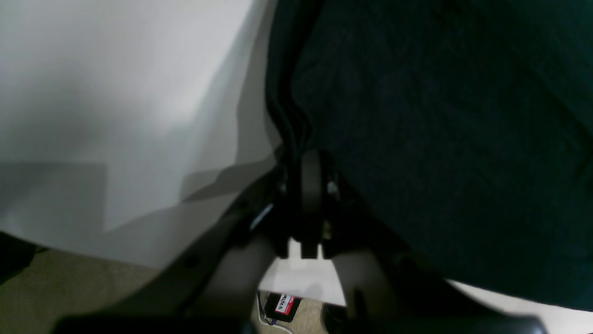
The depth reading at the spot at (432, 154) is one hundred forty-three millimetres.
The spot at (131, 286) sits seven hundred twenty-four millimetres from the camera.
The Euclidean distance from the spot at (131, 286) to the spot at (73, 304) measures one hundred fifty-nine millimetres.
